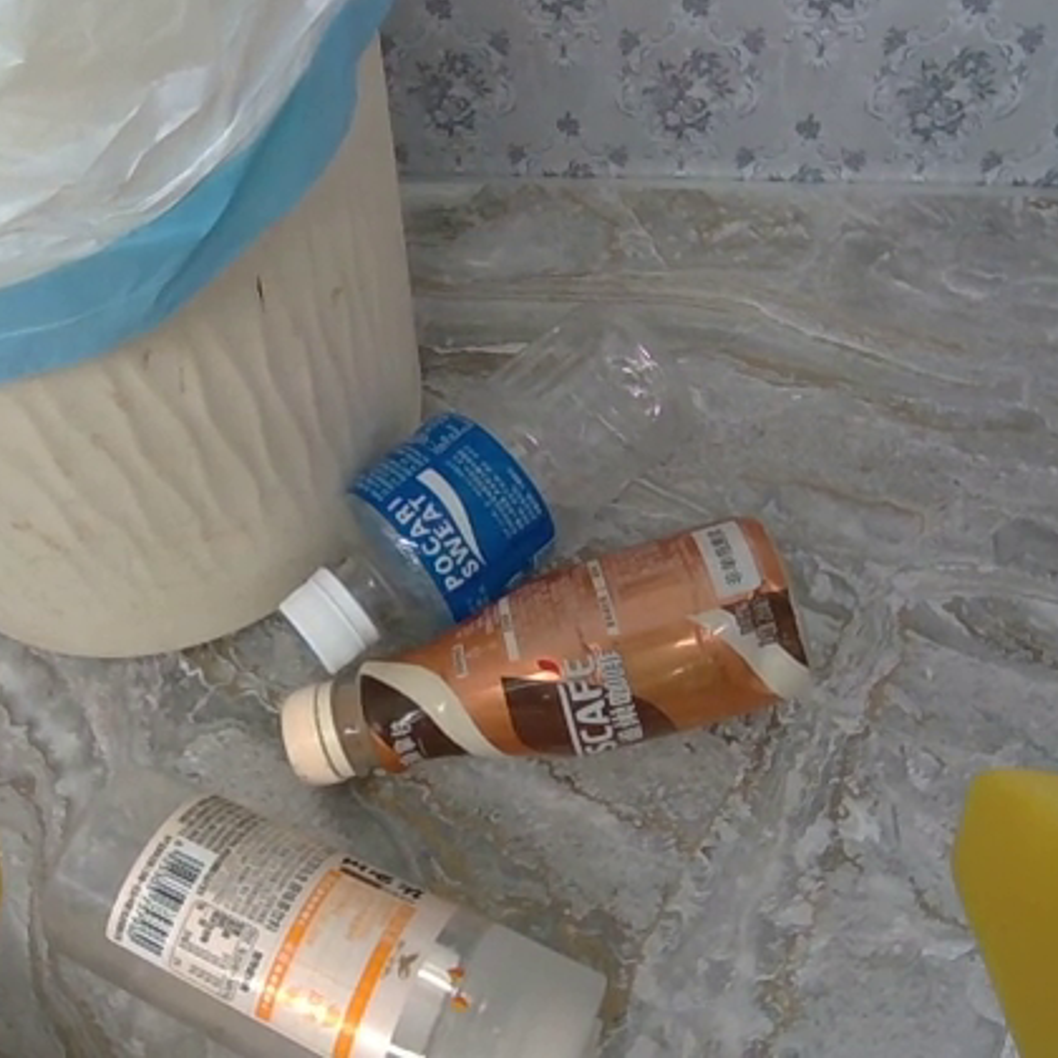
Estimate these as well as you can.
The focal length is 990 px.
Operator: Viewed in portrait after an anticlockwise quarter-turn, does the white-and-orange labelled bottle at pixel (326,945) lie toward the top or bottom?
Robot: bottom
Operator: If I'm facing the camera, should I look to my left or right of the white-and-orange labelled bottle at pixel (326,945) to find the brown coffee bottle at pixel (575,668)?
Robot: left
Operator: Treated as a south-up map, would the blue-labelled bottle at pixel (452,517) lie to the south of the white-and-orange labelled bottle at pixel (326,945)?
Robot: yes
